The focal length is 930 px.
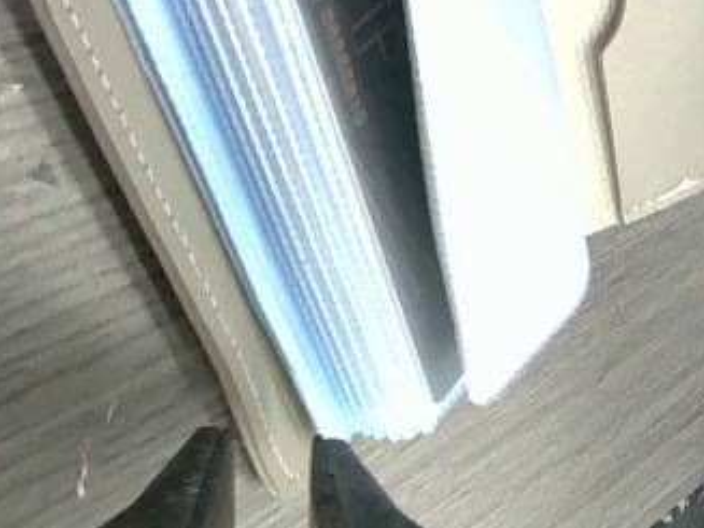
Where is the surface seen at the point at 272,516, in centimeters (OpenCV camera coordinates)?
(-1.6, 4.9, 17.8)

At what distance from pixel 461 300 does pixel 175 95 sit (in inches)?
2.30

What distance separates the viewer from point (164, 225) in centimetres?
13.9

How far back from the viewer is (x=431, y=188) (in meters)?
0.146

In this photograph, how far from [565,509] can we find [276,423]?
12.1 cm

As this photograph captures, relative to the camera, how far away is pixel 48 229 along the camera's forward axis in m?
0.133

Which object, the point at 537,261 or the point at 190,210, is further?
the point at 537,261

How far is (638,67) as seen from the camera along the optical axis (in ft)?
0.621

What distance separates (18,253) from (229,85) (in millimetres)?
38

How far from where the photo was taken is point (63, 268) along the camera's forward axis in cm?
13.5

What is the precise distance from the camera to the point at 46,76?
0.418ft

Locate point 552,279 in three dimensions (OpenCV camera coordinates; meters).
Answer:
(0.036, 0.003, 0.175)

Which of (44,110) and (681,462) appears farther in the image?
(681,462)

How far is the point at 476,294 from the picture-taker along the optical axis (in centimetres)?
15.9

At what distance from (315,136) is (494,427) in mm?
113

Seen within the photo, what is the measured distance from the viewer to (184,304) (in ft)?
0.488

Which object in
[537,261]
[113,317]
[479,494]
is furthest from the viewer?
[479,494]

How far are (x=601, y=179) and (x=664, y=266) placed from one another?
68 millimetres

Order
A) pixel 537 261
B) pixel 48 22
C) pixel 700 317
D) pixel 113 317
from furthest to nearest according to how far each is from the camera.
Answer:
pixel 700 317, pixel 537 261, pixel 113 317, pixel 48 22

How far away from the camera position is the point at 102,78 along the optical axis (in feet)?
0.411

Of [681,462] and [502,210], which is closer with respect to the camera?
[502,210]

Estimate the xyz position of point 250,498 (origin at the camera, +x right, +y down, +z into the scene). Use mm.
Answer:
(-19, 45, 173)

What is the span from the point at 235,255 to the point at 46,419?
3.9 centimetres
